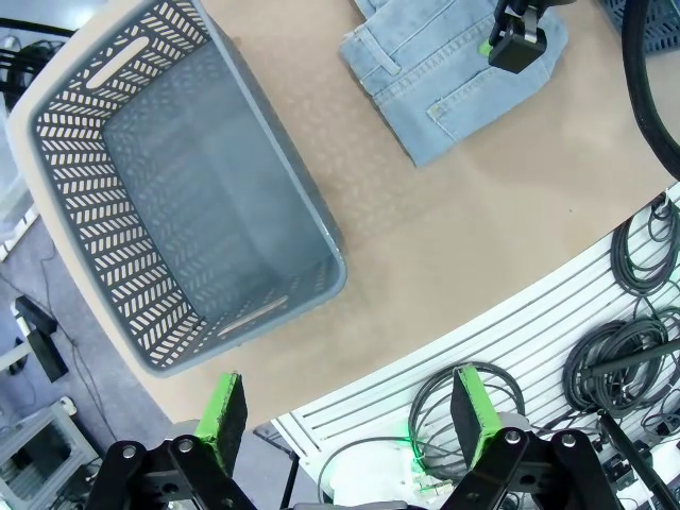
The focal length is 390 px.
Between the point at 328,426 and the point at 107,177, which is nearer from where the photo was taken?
the point at 107,177

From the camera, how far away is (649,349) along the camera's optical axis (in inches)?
20.04

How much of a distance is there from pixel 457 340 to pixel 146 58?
0.571m

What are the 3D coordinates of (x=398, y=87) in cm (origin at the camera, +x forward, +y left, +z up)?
(33.8, -5.8, 16.0)

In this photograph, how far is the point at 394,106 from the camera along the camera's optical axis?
351 millimetres

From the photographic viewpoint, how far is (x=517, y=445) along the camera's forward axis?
0.089m

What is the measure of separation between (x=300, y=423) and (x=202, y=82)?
558 mm

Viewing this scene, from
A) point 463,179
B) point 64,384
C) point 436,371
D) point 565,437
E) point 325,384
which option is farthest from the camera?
point 64,384

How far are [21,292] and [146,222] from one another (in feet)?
5.774

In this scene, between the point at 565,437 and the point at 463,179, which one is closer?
the point at 565,437

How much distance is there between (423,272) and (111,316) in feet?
1.067

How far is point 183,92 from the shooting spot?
38.3 cm

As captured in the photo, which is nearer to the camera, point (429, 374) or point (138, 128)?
point (138, 128)

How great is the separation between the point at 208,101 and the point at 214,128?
1.24 inches

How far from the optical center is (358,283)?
42.1cm

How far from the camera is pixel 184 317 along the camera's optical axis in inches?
16.48

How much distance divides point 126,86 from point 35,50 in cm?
161.3

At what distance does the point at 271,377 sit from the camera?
0.457 m

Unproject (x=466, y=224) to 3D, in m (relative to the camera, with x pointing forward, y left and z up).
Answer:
(0.397, -0.139, 0.034)

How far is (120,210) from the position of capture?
390 millimetres

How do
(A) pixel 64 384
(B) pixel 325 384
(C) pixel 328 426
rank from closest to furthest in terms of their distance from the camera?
(B) pixel 325 384, (C) pixel 328 426, (A) pixel 64 384

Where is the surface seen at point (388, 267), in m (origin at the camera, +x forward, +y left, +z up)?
(0.414, -0.055, -0.011)

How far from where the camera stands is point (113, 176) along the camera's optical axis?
397 millimetres
